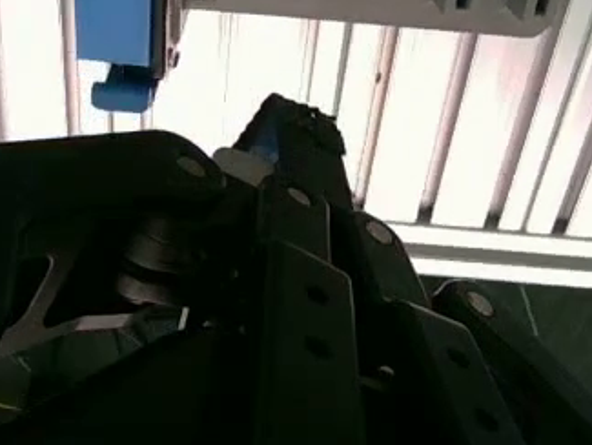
How far is the spot at pixel (x=399, y=17) from where the picture was taken (centimetres)? A rough figure will do.
Answer: 35 centimetres
Tell me if the spot at pixel (x=215, y=183) is beyond 20 centimetres from the camera. Yes or no?
Answer: No
Depth of the spot at pixel (x=398, y=148) from the viewer (centimetres)? A rough figure will do.
Answer: 40 centimetres
Estimate the distance between the camera and the spot at pixel (x=15, y=192). (in centimetres) A rough figure will do.
Answer: 9 centimetres
I want to know how far the spot at pixel (x=228, y=113) is from the spot at pixel (x=438, y=57). (in centimetres) A rough figure will do.
Answer: 11 centimetres
